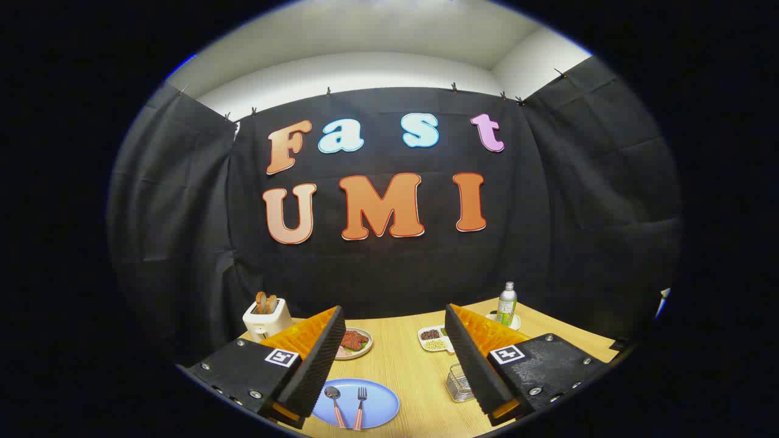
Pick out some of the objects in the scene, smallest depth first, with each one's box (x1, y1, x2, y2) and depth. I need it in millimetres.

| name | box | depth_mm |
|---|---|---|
| white toaster | [243, 298, 294, 342] | 394 |
| green white bottle | [496, 282, 517, 327] | 506 |
| round plate of food | [335, 327, 373, 360] | 523 |
| orange letter | [262, 184, 316, 245] | 826 |
| orange letter | [267, 120, 312, 175] | 845 |
| blue letter | [318, 119, 364, 153] | 846 |
| orange letter | [339, 173, 424, 240] | 849 |
| orange letter | [453, 173, 486, 232] | 867 |
| blue letter | [400, 113, 439, 147] | 868 |

